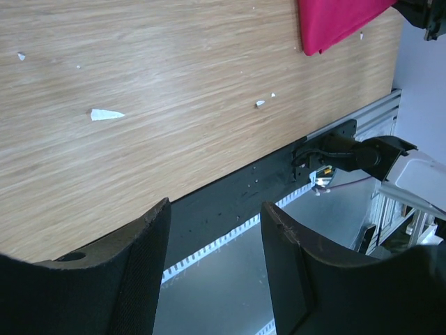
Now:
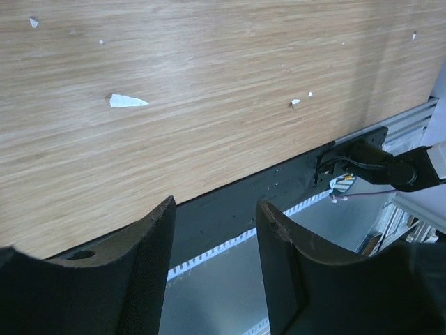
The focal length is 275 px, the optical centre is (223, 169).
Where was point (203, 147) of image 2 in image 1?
[179, 150]
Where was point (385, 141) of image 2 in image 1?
[357, 132]
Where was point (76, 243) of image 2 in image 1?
[73, 248]
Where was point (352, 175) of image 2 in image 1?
[331, 168]
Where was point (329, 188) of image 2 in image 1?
[310, 181]
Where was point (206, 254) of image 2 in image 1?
[198, 253]
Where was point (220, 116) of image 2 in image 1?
[191, 121]
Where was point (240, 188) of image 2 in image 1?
[221, 187]
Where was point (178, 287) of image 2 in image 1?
[175, 288]
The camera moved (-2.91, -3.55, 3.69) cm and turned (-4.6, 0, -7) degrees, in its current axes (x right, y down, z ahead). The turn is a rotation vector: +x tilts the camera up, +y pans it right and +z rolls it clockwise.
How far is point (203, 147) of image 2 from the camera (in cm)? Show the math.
Same point in image 1: (179, 150)
Lens distortion: small
With the camera's turn undone = (179, 150) rotated by (4.6, 0, 7) degrees = (183, 122)
Parallax in y = 122 - 147 = -25 px
Pixels from centre = 122 - 169 = -47 px
Depth = (focal length * move down - pixels from centre * move ahead) / parallax = (275 * (-3.55) - (-47) * 3.69) / (-25) = (-976.25 - (-173.43)) / (-25) = -802.82 / (-25) = 32.1 cm
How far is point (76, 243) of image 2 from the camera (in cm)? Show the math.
Same point in image 1: (73, 248)
Lens distortion: small
With the camera's turn undone = (73, 248) rotated by (4.6, 0, 7) degrees = (68, 206)
Parallax in y = 206 - 243 = -37 px
Pixels from centre = 206 - 169 = 37 px
Depth = (focal length * move down - pixels from centre * move ahead) / parallax = (275 * (-3.55) - 37 * 3.69) / (-37) = (-976.25 - 136.53) / (-37) = -1112.78 / (-37) = 30.1 cm
